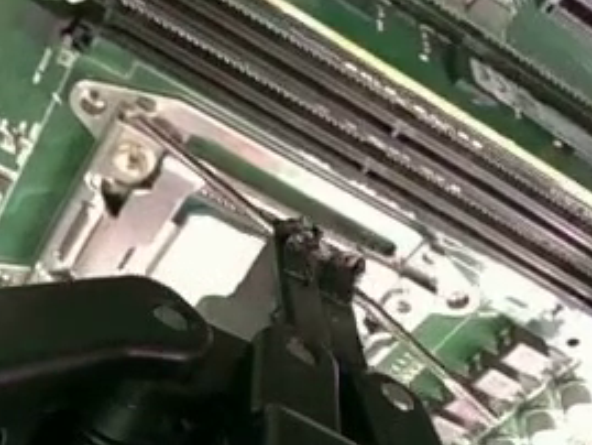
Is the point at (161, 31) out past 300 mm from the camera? no
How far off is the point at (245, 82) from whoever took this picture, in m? 0.172 m
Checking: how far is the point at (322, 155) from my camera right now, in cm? 18.0 cm
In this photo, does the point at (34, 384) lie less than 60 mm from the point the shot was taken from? no
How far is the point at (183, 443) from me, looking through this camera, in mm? 110 mm
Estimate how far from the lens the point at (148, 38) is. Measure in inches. 6.6 in
